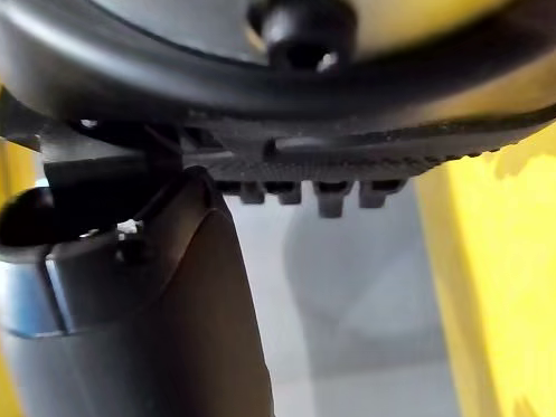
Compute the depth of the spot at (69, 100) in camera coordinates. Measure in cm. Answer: about 6.3 cm
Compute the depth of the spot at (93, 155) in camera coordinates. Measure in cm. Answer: about 6.9 cm
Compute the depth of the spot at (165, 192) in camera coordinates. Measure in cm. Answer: about 6.7 cm
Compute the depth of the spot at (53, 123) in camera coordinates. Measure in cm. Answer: about 6.8 cm
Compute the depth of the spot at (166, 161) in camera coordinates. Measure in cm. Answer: about 7.2 cm
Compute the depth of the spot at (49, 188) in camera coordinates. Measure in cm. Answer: about 7.0 cm
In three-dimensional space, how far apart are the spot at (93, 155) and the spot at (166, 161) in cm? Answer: about 1.4 cm
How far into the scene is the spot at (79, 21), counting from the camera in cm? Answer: about 5.5 cm
